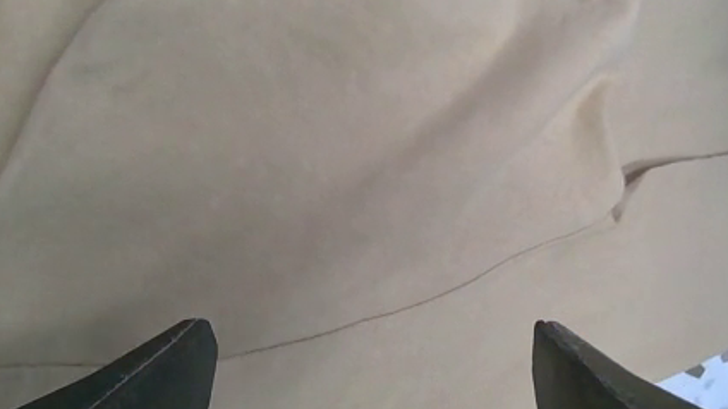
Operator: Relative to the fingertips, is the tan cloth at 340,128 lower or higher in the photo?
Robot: Higher
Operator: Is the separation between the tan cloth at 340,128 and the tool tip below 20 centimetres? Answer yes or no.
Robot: Yes
